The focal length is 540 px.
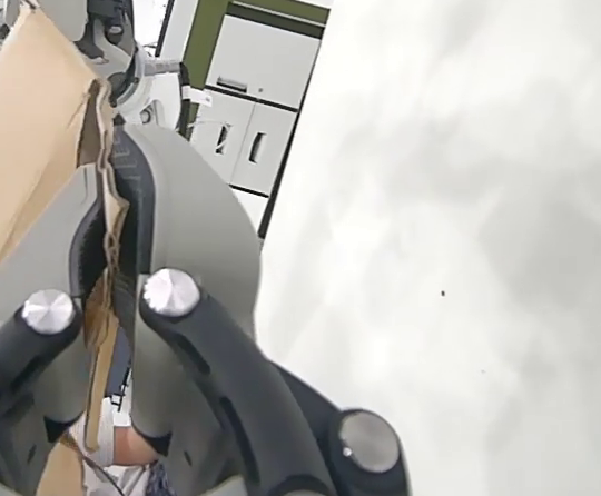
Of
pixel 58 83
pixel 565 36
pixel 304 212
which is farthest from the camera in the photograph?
pixel 304 212

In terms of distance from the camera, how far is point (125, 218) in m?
0.114

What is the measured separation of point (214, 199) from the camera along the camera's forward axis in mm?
107

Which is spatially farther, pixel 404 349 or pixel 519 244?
pixel 404 349

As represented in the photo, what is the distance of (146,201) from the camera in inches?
4.14

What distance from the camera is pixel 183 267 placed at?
98mm

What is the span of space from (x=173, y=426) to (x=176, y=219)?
0.037 m

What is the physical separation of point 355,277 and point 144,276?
35.7 centimetres

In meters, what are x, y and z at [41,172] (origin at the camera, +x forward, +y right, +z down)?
(0.145, -0.076, -0.021)

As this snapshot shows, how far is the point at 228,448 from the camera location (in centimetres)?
7.5

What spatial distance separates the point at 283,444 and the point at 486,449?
24.2 cm

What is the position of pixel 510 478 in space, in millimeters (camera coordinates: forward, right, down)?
(269, 88, 98)

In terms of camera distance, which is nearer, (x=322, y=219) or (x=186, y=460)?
(x=186, y=460)

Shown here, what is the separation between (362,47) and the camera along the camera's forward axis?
1.717 ft

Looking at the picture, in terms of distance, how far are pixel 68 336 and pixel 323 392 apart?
0.402 m

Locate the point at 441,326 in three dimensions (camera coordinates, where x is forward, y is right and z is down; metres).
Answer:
(0.338, 0.077, 0.042)

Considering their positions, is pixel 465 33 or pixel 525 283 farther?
pixel 465 33

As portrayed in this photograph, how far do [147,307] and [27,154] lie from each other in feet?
0.318

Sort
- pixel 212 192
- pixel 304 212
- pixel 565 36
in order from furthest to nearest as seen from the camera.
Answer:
pixel 304 212
pixel 565 36
pixel 212 192

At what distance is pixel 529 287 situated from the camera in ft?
0.913

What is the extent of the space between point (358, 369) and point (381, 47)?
0.272m

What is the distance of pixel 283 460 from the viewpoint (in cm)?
7.0

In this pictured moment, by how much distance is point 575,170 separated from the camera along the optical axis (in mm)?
261
